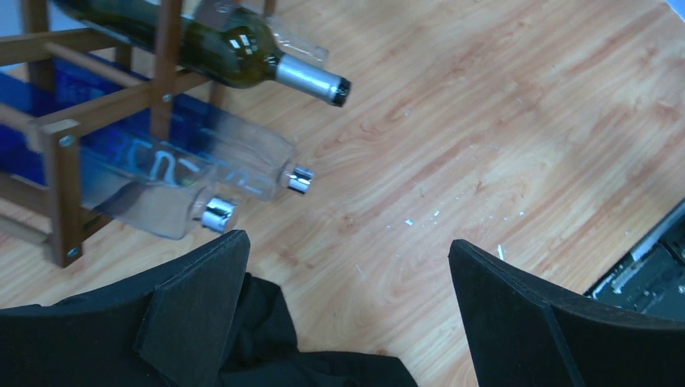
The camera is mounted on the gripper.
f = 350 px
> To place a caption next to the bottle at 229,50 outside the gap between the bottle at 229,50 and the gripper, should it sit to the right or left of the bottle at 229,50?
Left
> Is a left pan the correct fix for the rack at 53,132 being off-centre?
Yes
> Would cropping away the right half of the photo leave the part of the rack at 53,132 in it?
Yes
